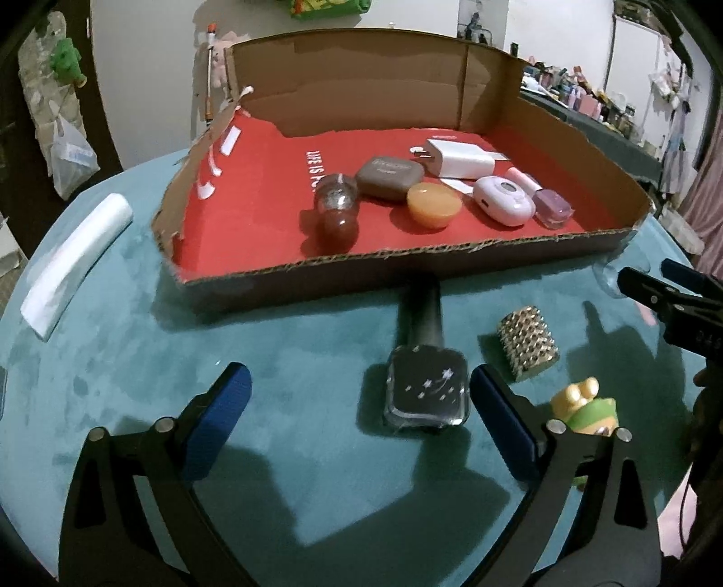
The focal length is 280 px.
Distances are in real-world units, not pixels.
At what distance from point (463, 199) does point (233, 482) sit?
0.243 meters

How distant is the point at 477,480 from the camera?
3.56 inches

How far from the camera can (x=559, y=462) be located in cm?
4.7

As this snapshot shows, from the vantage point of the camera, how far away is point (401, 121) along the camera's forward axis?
0.314 meters

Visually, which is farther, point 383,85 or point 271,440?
point 383,85

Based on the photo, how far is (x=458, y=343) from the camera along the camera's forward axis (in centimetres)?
13.4

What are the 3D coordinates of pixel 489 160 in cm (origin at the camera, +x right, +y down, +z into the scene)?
(12.2, -12.0, 22.1)

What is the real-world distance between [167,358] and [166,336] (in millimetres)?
15

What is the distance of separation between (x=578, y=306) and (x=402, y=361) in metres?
0.140

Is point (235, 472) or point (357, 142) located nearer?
point (235, 472)

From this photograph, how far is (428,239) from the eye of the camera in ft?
0.587

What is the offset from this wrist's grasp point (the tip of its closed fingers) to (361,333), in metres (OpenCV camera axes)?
(0.001, -0.012, 0.006)

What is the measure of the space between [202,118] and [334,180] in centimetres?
129.0

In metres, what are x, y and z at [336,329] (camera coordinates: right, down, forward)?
(-0.011, 0.021, 0.138)

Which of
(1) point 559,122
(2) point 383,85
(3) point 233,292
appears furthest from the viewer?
(2) point 383,85

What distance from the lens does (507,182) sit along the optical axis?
0.192 metres

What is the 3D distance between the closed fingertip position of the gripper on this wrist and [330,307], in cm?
3.3

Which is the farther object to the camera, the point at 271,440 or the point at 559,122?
the point at 559,122

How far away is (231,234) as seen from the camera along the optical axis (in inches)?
6.16

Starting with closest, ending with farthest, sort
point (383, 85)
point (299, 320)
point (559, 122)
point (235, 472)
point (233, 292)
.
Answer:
point (235, 472) → point (233, 292) → point (299, 320) → point (559, 122) → point (383, 85)

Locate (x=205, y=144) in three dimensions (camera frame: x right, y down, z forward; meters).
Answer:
(-0.106, -0.100, 0.153)

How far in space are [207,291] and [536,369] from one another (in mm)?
158

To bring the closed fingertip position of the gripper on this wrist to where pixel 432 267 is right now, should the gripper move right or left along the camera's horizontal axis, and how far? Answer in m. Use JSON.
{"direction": "right", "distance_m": 0.037}

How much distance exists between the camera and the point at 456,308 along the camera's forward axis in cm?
14.7

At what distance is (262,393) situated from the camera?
4.55 inches

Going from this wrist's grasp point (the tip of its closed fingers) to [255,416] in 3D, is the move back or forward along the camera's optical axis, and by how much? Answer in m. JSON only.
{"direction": "back", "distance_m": 0.022}

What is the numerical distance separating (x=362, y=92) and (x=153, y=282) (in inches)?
11.80
